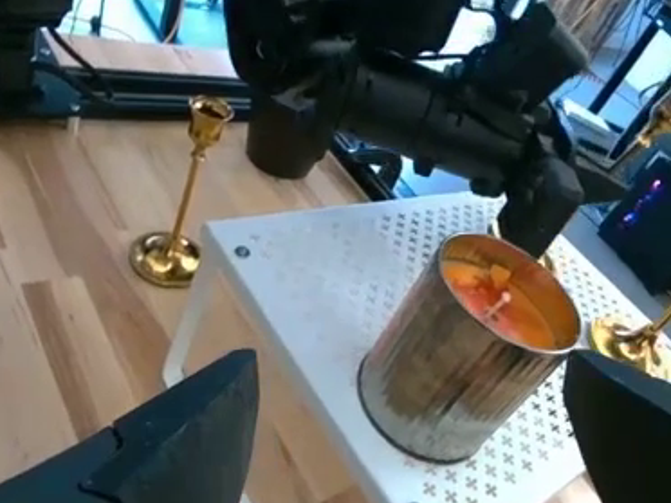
Under 6 cm from my fingertips to the metal tin candle at pixel (475, 352)? Reply YES or NO.
NO
